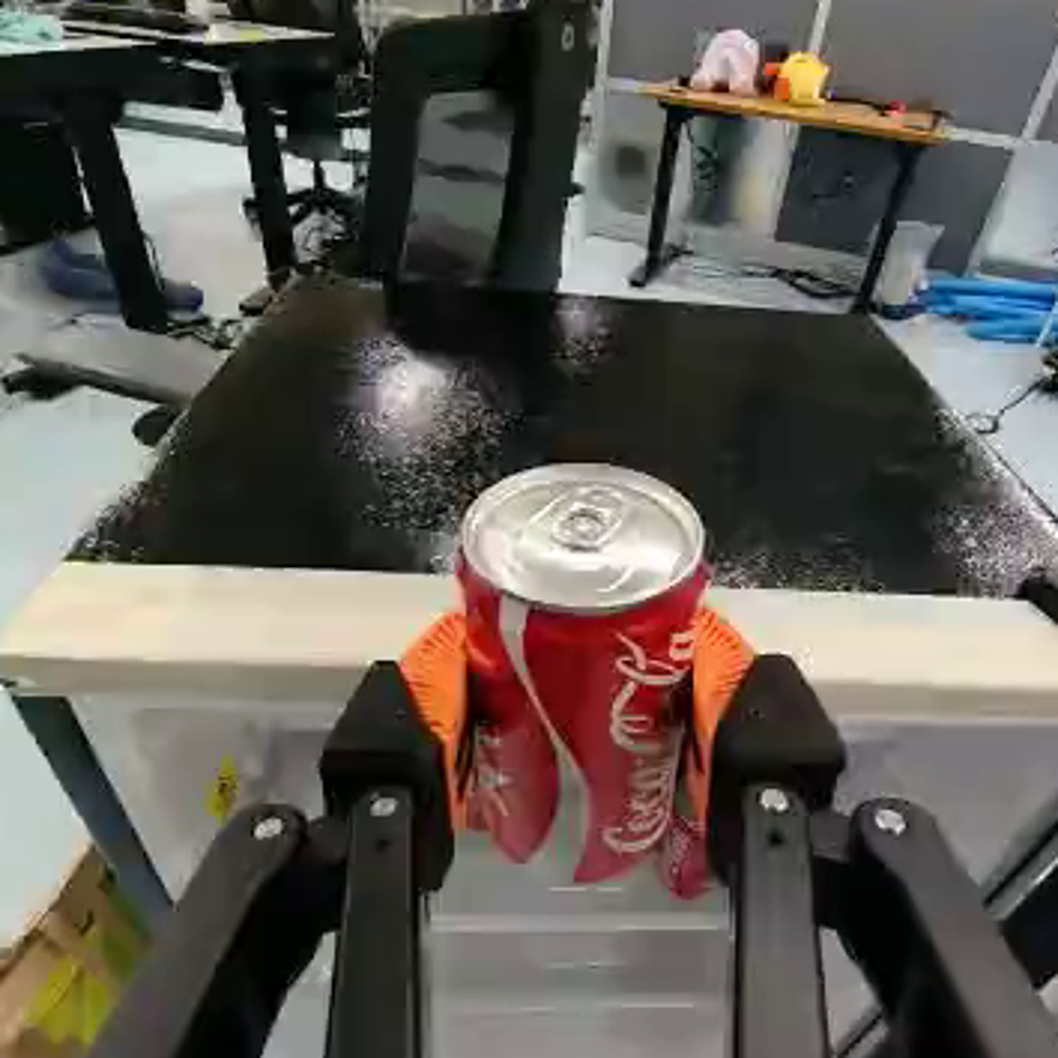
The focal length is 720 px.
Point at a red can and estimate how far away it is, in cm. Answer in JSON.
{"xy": [581, 557], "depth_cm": 15.2}
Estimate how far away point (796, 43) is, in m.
2.65
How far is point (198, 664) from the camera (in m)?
0.25
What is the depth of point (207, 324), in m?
2.23
